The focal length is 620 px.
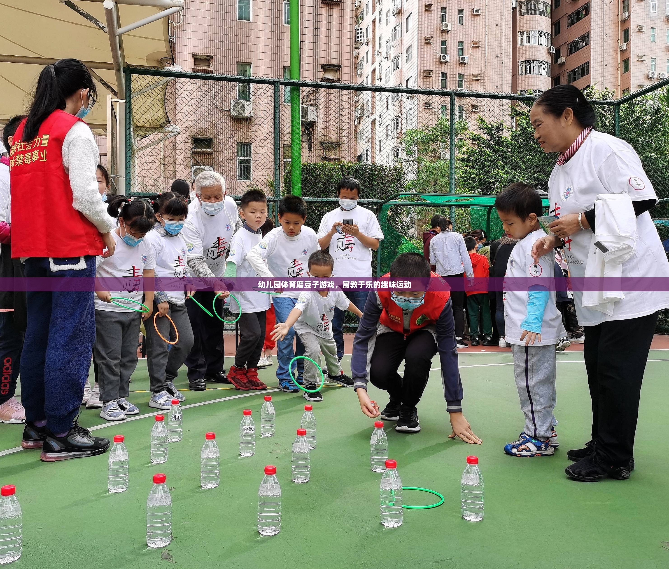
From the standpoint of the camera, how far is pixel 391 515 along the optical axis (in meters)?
2.78

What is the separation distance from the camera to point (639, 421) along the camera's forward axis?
4.82 m

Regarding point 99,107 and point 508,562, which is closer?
point 508,562

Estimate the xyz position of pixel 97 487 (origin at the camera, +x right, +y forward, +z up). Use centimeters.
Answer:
(-125, 326, -107)

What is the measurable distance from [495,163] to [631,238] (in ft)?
82.4

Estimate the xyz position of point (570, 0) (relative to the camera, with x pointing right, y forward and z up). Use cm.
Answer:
(2064, 5391, 2483)

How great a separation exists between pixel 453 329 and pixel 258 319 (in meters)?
2.53

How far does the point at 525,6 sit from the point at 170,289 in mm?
55308

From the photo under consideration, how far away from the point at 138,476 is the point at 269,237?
3201mm

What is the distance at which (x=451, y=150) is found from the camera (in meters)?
10.1

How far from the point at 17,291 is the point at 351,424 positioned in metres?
2.56

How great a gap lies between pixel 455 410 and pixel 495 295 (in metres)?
5.93

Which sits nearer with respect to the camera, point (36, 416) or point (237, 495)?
point (237, 495)

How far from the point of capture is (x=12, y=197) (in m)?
3.78

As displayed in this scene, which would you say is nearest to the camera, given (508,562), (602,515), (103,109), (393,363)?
(508,562)

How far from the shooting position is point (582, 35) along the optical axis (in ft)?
170

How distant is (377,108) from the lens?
13859 millimetres

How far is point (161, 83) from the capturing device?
945 cm

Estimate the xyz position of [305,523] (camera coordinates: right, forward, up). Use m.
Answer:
(-0.13, 2.77, -1.07)

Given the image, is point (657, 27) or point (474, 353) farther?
point (657, 27)

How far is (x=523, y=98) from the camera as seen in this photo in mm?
10297

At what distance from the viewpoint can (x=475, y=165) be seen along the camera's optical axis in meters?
29.5

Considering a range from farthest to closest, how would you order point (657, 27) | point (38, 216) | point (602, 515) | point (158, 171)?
1. point (657, 27)
2. point (158, 171)
3. point (38, 216)
4. point (602, 515)
